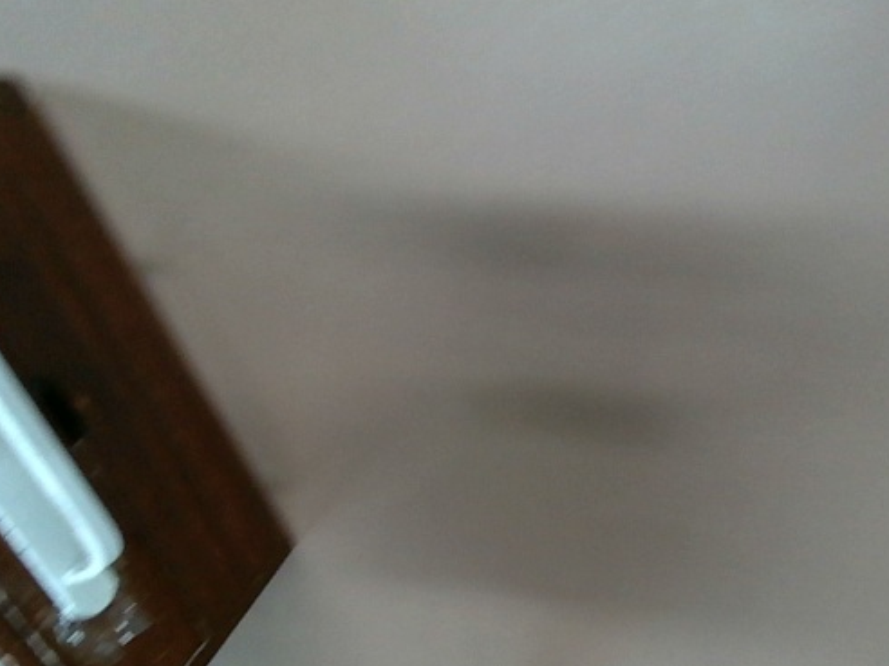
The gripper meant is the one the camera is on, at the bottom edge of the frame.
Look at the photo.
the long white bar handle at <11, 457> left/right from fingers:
23.1 cm left.
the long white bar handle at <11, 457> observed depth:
34.0 cm.
